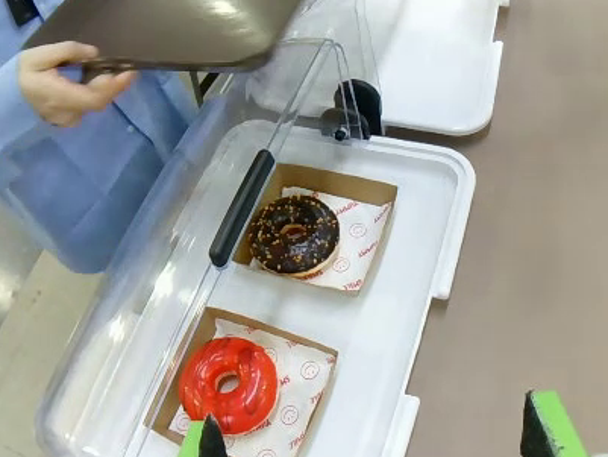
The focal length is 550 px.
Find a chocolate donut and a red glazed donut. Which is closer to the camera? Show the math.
Chocolate donut: pixel (296, 233), depth: about 55.7 cm
Red glazed donut: pixel (244, 407), depth: about 46.1 cm
Comparison: 46.1 < 55.7
Closer: red glazed donut
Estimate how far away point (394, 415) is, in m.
0.454
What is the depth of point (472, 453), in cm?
45.2
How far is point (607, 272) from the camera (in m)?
0.518
